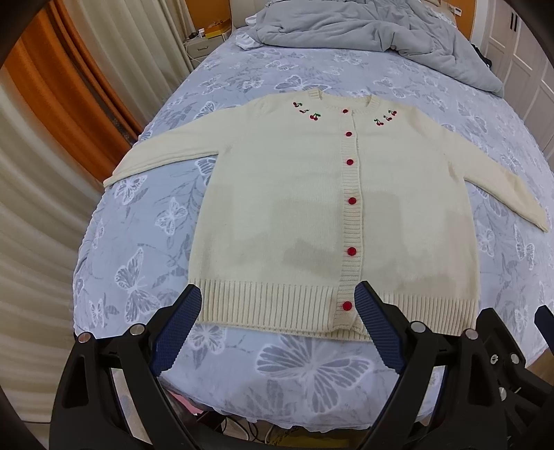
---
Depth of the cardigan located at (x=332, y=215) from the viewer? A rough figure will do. 32 centimeters, roughly.
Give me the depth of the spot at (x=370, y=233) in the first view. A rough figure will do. It's 30 centimeters away.
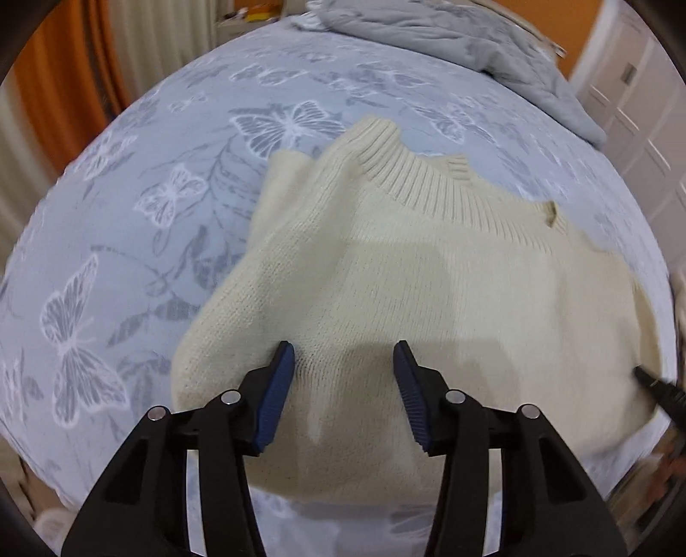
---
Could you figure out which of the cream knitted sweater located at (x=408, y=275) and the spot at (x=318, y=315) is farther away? The cream knitted sweater located at (x=408, y=275) is further.
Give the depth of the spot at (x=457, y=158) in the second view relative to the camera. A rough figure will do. About 23 centimeters.
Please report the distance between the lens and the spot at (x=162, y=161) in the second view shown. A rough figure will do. The depth is 20 centimeters.
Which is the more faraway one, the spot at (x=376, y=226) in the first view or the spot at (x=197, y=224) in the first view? The spot at (x=197, y=224) in the first view is more distant.
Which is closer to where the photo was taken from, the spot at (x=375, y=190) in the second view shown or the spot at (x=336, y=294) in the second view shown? Pretty sure it's the spot at (x=336, y=294) in the second view shown.
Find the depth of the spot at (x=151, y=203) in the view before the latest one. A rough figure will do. It's roughly 39 centimeters from the lens.
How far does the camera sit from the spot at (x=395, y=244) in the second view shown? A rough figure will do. About 17 centimeters.
